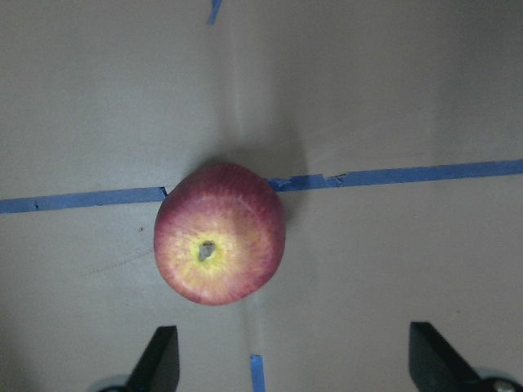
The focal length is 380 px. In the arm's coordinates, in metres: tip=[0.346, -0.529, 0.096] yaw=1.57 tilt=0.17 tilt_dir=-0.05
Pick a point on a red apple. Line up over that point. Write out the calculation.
Red apple: at (221, 224)
Spot straight below the gripper: (281, 239)
Error right in the picture ≈ -0.033 m
Error up in the picture ≈ 0.035 m
Picture right, in the arm's axes = (cos(yaw), sin(yaw)) = (cos(1.57), sin(1.57)) = (0.001, 1.000)
Picture up, in the arm's axes = (-sin(yaw), cos(yaw)) = (-1.000, 0.001)
Move = error right × picture right + error up × picture up = -0.033 × (0.001, 1.000) + 0.035 × (-1.000, 0.001) = (-0.035, -0.033) m
New position = tip + move = (0.346, -0.529) + (-0.035, -0.033) = (0.311, -0.562) m
Length of the move = √((-0.035)² + (-0.033)²) = 0.048 m
Lined up to begin with (within 0.02 m)? 0.048 ≥ 0.02, so no
